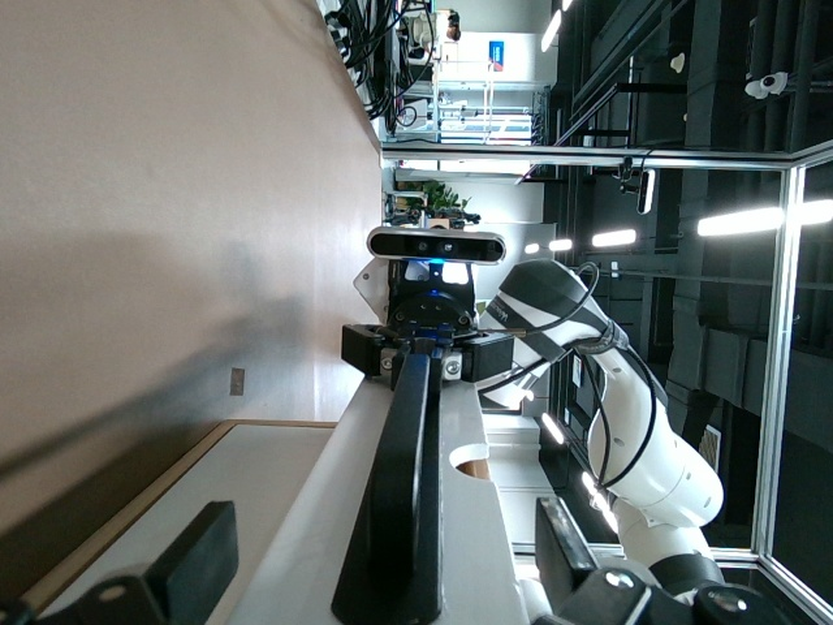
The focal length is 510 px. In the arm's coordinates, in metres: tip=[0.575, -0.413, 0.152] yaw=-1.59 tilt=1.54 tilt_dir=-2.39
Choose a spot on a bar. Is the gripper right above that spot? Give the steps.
Bar: pixel (410, 457)
Going straight down, the gripper lands at: (388, 508)
Offset right in the picture ≈ 0.009 m
Offset up in the picture ≈ 0.020 m
Picture right, in the arm's axes = (cos(yaw), sin(yaw)) = (cos(-1.59), sin(-1.59)) = (-0.019, -1.000)
Picture up, in the arm's axes = (-sin(yaw), cos(yaw)) = (1.000, -0.019)
Move = offset right × picture right + offset up × picture up = 0.009 × (-0.019, -1.000) + 0.020 × (1.000, -0.019) = (0.020, -0.009) m
Target = tip + move = (0.575, -0.413) + (0.020, -0.009) = (0.595, -0.422) m
Length of the move = √(0.020² + (-0.009)²) = 0.022 m
Lined up (within 0.02 m)? 0.022 ≥ 0.02, so no
